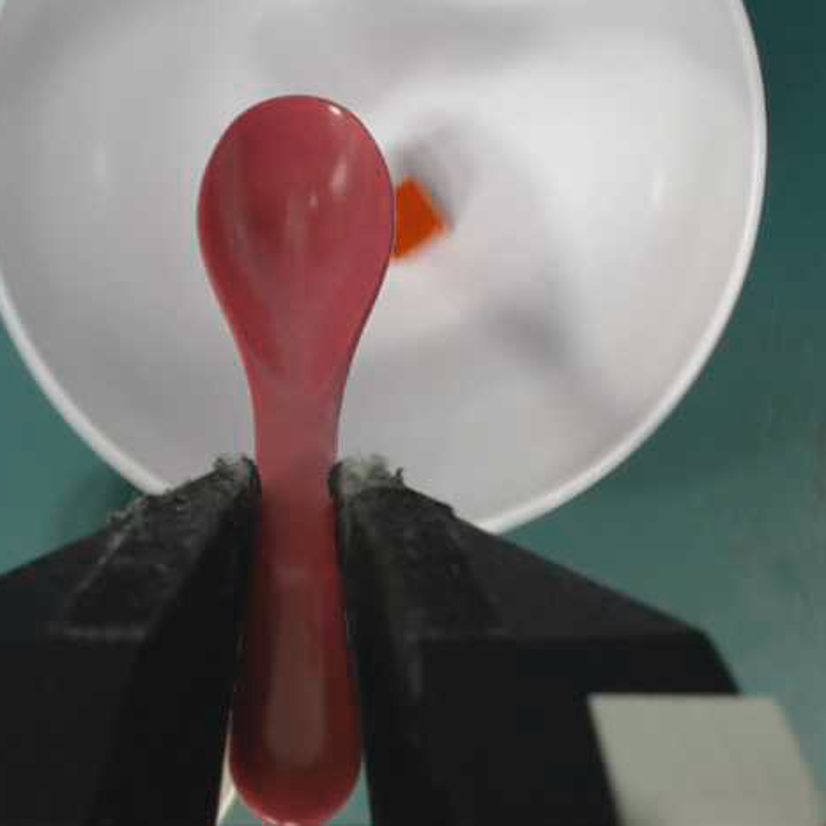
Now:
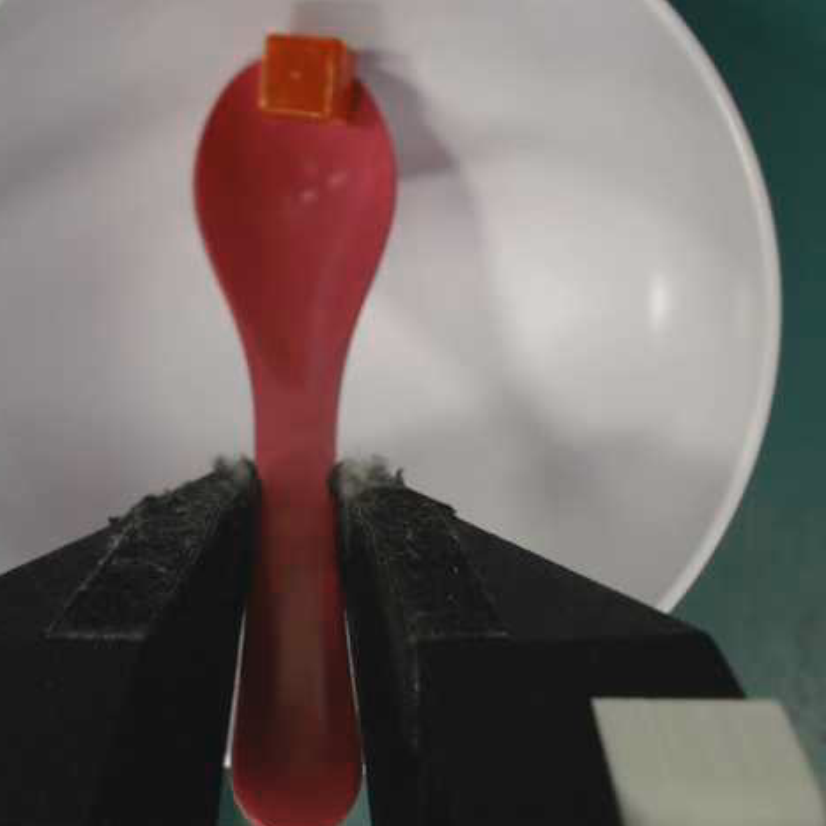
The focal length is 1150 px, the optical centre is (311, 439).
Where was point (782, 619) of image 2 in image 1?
[817, 412]
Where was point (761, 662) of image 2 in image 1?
[796, 452]
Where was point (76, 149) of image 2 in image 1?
out of view
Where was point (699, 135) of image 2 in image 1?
out of view
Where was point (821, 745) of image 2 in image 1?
out of view
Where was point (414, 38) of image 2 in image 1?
out of view
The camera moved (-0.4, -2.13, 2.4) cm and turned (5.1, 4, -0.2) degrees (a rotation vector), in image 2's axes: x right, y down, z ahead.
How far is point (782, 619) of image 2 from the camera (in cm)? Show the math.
Same point in image 1: (817, 412)
Lens distortion: small
With the camera's turn undone = (817, 412) rotated by (-5.1, -4, 0.2) degrees = (725, 515)
Shift in y = 515 - 619 = -104 px
Pixels from centre = 515 - 439 = 76 px
Depth = (focal length · move down - pixels from centre · move ahead) / shift = (1150 · (-2.13) - 76 · 2.4) / (-104) = (-2449.5 - 182.4) / (-104) = -2631.9 / (-104) = 25.3 cm
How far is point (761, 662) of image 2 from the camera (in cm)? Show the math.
Same point in image 1: (796, 452)
Lens distortion: small
With the camera's turn undone = (796, 452) rotated by (-5.1, -4, 0.2) degrees = (706, 555)
Shift in y = 555 - 662 = -107 px
Pixels from centre = 555 - 439 = 116 px
Depth = (focal length · move down - pixels from centre · move ahead) / shift = (1150 · (-2.13) - 116 · 2.4) / (-107) = (-2449.5 - 278.4) / (-107) = -2727.9 / (-107) = 25.5 cm
